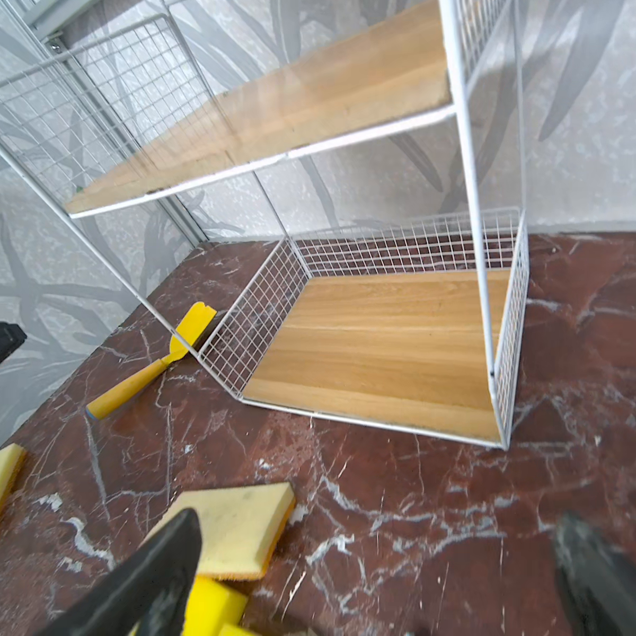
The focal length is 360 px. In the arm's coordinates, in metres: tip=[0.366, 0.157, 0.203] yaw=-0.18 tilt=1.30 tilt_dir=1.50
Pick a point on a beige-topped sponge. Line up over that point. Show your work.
Beige-topped sponge: at (229, 526)
Going straight down, the gripper lands: below the image
Error right in the image ≈ -0.182 m
Error up in the image ≈ 0.071 m
Image right, in the arm's axes = (cos(yaw), sin(yaw)) = (cos(-0.18), sin(-0.18)) = (0.984, -0.179)
Image up, in the arm's axes = (-sin(yaw), cos(yaw)) = (0.179, 0.984)
Move = error right * image right + error up * image up = -0.182 * (0.984, -0.179) + 0.071 * (0.179, 0.984) = (-0.166, 0.102) m
Target = tip + move = (0.366, 0.157) + (-0.166, 0.102) = (0.200, 0.259) m
Distance to move = sqrt((-0.166)^2 + 0.102^2) = 0.195 m
Lined up already (within 0.02 m)? 0.195 >= 0.02, so no
